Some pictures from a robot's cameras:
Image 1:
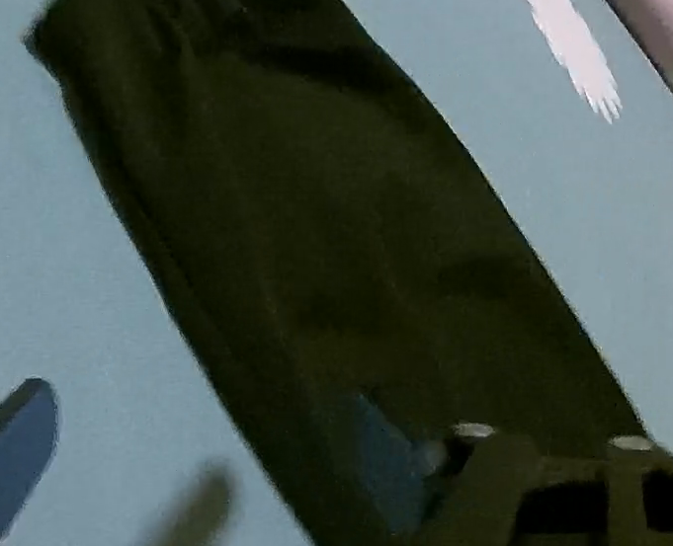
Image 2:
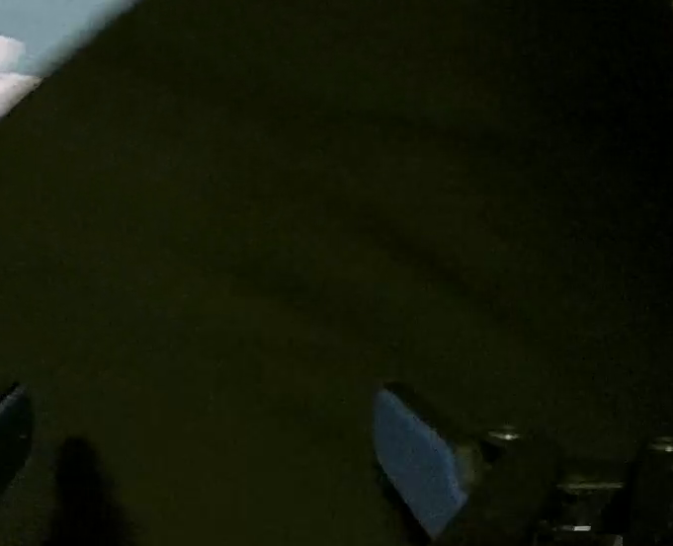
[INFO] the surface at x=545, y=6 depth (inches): 10.3
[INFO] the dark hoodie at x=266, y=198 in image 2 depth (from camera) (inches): 8.2
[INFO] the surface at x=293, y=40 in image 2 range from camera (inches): 9.2
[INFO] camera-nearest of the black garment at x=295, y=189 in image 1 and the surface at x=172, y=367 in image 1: surface at x=172, y=367 in image 1
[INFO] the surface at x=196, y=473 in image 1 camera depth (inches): 8.0
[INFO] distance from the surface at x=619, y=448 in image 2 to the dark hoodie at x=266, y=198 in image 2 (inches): 4.9
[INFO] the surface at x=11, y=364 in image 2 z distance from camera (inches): 7.1
